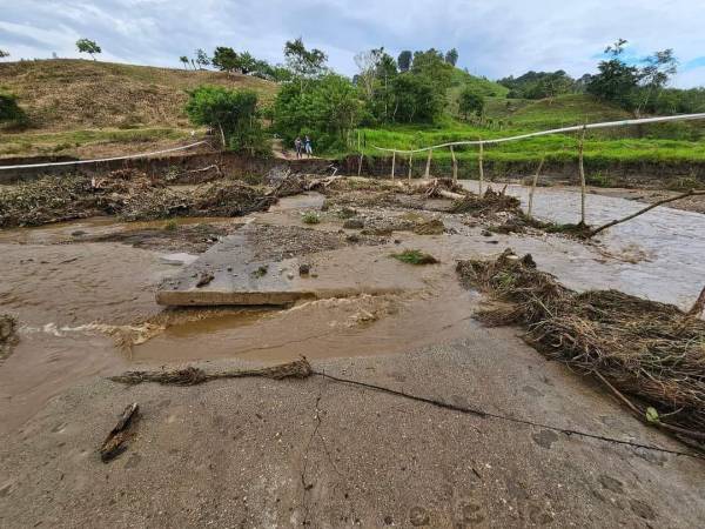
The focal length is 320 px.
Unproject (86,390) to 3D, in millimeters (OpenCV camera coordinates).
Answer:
(-2424, 1150, 2908)

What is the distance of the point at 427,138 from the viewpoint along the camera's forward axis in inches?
1161

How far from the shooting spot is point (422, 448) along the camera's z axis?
224 centimetres

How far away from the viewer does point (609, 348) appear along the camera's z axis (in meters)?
2.93

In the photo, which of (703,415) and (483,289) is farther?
(483,289)

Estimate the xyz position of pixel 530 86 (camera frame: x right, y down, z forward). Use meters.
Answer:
(35.28, -35.28, 63.28)

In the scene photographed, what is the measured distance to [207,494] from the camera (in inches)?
76.7

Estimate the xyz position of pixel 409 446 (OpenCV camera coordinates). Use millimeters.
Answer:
(403, 1282, 2256)

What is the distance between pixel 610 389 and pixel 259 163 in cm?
2009

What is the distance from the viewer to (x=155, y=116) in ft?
95.2

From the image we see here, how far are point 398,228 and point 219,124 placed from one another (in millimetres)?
16333

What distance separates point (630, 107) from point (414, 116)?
3397 cm

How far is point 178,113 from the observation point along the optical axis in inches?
1185

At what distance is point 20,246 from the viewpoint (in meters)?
7.64

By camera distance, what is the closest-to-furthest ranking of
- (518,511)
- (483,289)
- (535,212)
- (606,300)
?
(518,511) → (606,300) → (483,289) → (535,212)

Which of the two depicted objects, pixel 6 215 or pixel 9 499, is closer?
pixel 9 499

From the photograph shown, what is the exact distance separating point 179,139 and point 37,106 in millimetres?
15975

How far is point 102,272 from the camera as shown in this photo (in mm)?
5824

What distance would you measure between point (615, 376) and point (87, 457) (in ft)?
13.7

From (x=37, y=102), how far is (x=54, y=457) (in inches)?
1502

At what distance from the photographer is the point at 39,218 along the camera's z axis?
984cm

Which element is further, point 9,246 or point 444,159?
point 444,159

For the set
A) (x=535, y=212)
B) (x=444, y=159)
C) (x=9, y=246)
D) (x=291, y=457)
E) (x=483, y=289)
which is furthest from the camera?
(x=444, y=159)
